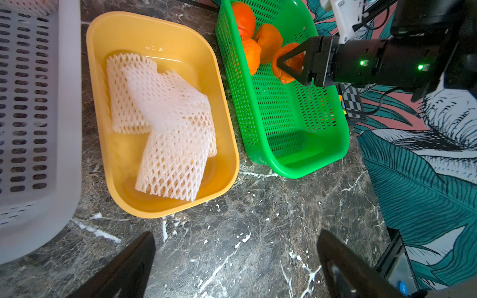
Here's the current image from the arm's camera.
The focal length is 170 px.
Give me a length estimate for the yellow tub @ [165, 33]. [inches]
~9.7 in
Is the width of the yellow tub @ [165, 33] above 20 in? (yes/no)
no
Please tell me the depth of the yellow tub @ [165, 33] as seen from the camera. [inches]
~9.9 in
